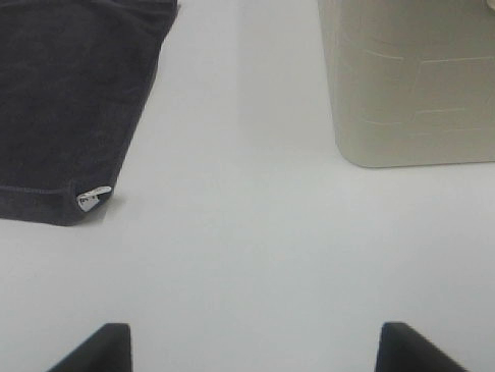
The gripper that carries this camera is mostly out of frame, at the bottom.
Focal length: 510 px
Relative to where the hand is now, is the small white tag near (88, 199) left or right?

Going by the photo, left.

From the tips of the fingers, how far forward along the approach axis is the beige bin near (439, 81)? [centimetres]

Estimated 25.9 centimetres.

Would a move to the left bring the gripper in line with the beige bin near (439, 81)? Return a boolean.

False

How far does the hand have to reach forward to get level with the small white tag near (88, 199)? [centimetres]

32.6 centimetres.

